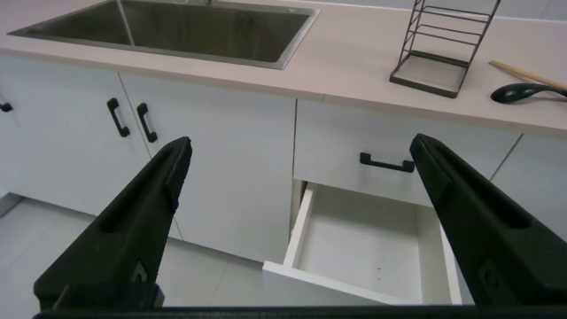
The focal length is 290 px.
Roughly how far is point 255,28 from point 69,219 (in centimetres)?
103.3

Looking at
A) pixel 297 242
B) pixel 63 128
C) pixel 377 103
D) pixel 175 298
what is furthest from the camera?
pixel 175 298

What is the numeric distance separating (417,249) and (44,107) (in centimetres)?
100.4

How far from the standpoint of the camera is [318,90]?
1.626ft

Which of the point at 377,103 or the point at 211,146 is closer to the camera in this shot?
the point at 377,103

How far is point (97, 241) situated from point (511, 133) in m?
0.574

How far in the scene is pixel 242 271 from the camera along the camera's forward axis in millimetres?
1019

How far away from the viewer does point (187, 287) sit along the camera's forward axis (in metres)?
0.984

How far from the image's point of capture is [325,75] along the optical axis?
540 mm

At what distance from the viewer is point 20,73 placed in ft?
2.238

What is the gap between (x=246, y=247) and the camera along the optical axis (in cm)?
90.1

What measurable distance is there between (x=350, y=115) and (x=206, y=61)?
0.989 ft

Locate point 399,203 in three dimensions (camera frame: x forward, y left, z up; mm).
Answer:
(820, -328, -106)

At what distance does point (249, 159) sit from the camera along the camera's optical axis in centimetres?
65.4

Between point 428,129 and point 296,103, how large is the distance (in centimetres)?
23.3

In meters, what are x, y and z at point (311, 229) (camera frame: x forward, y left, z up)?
(0.761, -0.075, -0.165)

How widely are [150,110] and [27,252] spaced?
89.1 centimetres

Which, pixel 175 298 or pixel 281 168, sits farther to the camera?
pixel 175 298

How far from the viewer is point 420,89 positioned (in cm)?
50.6

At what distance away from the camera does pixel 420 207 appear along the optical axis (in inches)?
30.55

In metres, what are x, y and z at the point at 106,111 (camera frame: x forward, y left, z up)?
(0.681, 0.411, 0.128)

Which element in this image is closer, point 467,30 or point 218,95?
point 218,95

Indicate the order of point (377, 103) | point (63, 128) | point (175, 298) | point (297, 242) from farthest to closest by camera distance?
1. point (175, 298)
2. point (63, 128)
3. point (297, 242)
4. point (377, 103)
